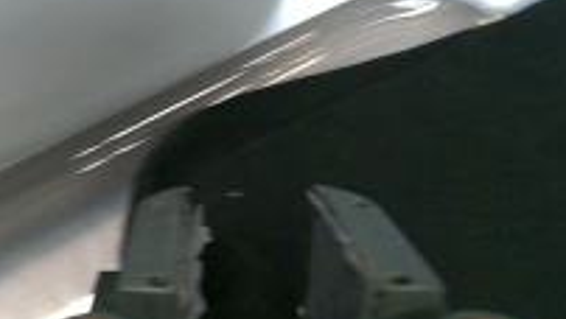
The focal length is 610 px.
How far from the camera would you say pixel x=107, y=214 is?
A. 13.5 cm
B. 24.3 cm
A
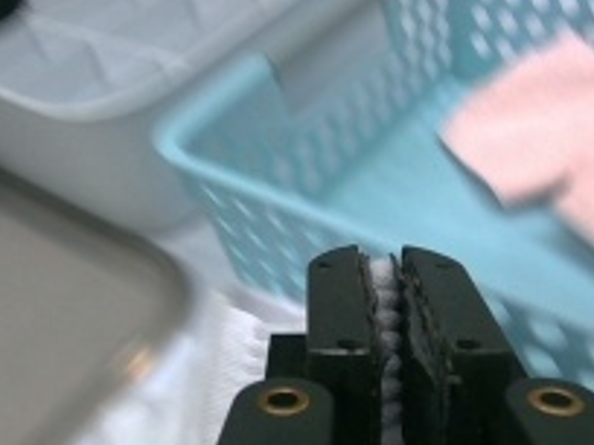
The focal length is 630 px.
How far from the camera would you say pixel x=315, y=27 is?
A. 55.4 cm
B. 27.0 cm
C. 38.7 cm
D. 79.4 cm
B
